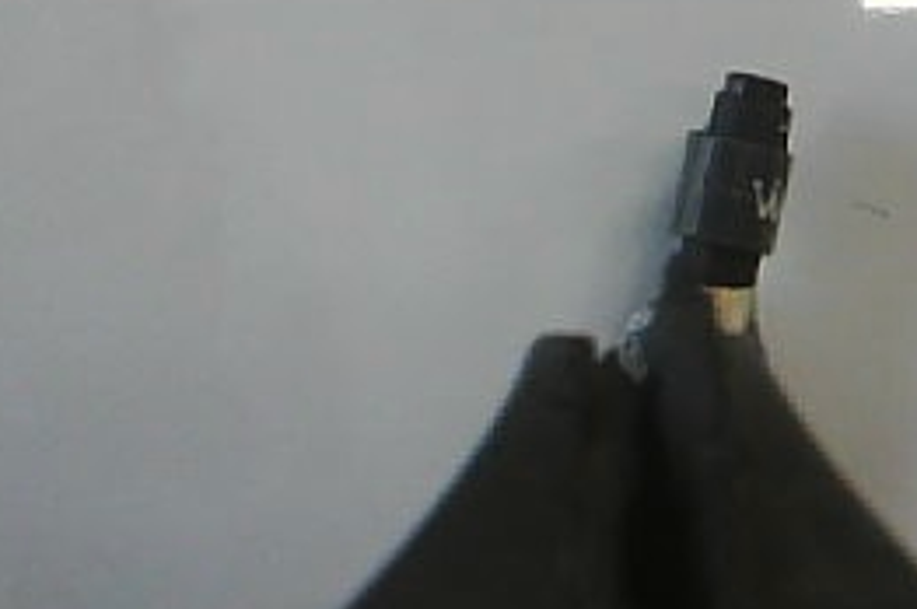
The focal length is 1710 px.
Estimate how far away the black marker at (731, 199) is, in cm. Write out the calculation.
Physical span ≈ 2.0 cm
Opposite edges: (681, 189), (780, 210)
Span in pixels = sqrt((780 - 681)^2 + (210 - 189)^2) = 101 px
Depth = focal length * physical span / span in pixels = 1710 * 2.0 / 101 = 33.9 cm
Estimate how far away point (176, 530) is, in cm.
36.2
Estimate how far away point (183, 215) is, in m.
0.36
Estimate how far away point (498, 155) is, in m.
0.36
